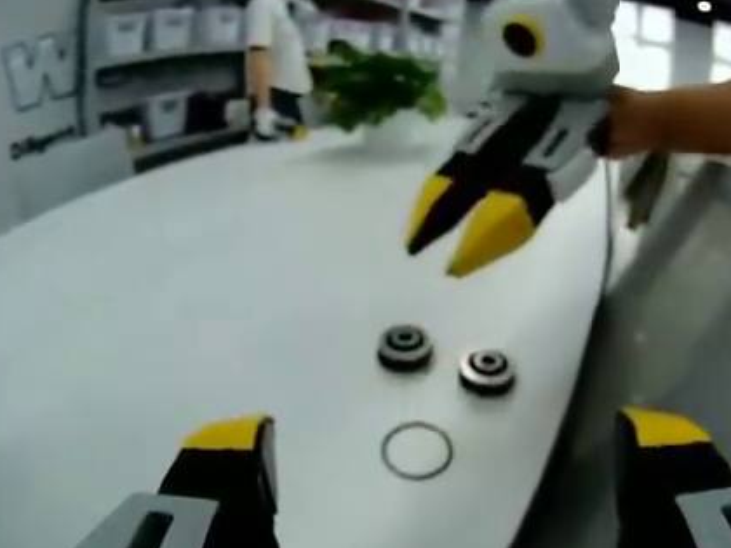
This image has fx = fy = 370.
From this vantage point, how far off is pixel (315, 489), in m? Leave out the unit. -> 0.195
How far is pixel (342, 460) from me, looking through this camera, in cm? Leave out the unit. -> 21.4
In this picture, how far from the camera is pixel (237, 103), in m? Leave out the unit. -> 2.319
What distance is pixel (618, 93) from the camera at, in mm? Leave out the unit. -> 201
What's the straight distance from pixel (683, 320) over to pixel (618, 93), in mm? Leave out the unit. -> 181
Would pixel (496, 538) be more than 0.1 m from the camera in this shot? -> Yes.
